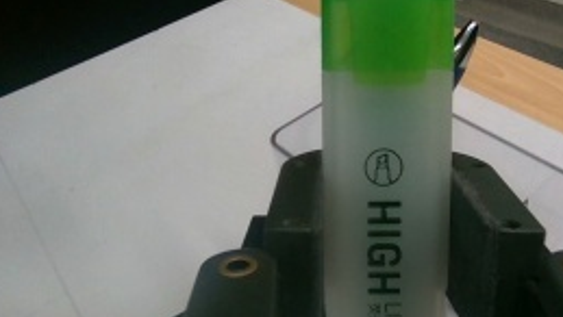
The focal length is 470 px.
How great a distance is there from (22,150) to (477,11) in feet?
5.370

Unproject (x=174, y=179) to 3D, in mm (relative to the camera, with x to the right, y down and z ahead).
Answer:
(-71, 14, 334)

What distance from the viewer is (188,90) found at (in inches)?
16.17

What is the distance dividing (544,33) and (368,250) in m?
1.704

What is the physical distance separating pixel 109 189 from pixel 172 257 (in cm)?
8.3

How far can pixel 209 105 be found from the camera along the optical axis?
0.391 m

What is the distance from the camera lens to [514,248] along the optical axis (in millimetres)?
69

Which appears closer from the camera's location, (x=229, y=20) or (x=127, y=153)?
(x=127, y=153)

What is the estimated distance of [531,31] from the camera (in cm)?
150.1

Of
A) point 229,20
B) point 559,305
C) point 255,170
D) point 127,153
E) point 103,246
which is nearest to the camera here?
point 559,305

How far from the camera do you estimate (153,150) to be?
36.2 cm

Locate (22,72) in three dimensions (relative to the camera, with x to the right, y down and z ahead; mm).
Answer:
(-421, -141, 833)

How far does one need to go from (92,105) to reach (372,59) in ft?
1.250

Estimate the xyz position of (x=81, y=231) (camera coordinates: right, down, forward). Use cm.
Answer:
(-12.5, 4.6, 31.5)

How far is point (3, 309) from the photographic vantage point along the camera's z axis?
281 millimetres

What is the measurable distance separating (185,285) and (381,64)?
222 millimetres

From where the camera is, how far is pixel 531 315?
0.069 m

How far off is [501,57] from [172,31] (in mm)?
318

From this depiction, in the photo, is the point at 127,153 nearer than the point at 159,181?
No

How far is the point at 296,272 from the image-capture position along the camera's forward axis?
2.82 inches

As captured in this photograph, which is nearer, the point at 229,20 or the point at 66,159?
the point at 66,159

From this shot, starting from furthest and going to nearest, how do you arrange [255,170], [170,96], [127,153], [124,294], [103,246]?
[170,96] > [127,153] > [255,170] > [103,246] > [124,294]

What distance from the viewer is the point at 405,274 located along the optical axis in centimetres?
7.9
